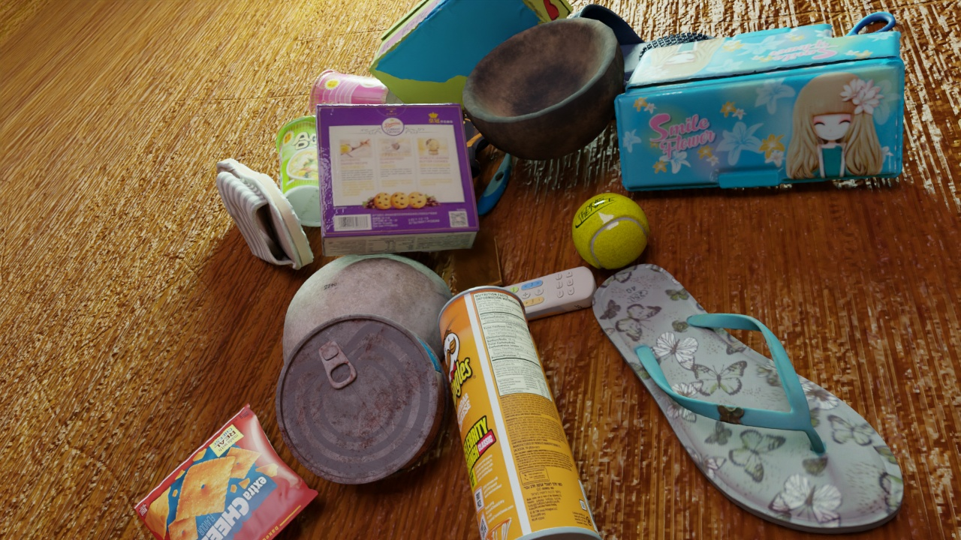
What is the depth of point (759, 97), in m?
0.559
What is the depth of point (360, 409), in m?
0.527
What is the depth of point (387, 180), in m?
0.638
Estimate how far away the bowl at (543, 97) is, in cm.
69.5
